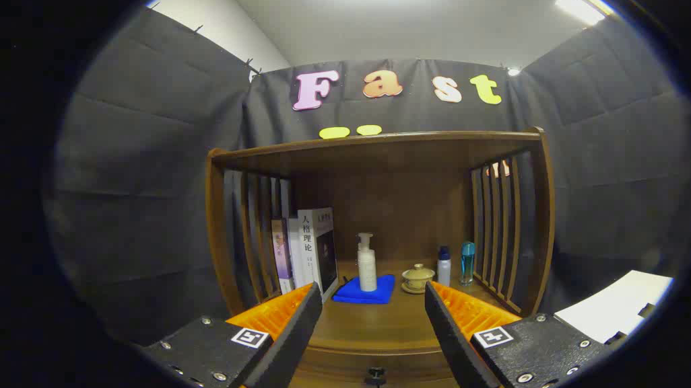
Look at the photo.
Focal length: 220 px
### Depth reading at the countertop seen at 376,325? (Unit: inches) Just the number.
14.0

### Need depth of the point at 504,167 from the camera. (Unit: inches) Just the number.
14.4

### Tell me if the point at 265,238 is beyond 40 inches from the camera.
no

### What's the z-distance of the point at 260,339 from the camera? (Unit: inches) Just the number.
2.6

### Give me the direct distance from the point at 294,140 to the point at 265,238. (Unit: inches) Just the number.
30.2

